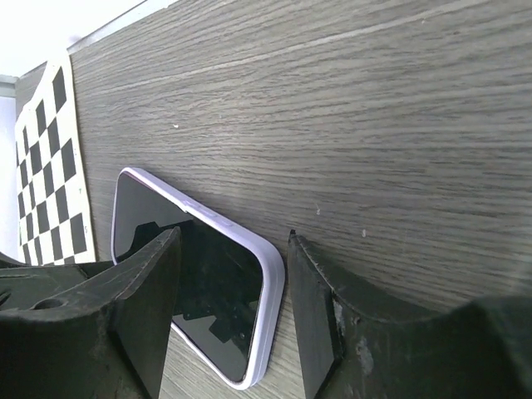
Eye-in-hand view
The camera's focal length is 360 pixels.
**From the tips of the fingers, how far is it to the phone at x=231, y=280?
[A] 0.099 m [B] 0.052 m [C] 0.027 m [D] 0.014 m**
[C] 0.027 m

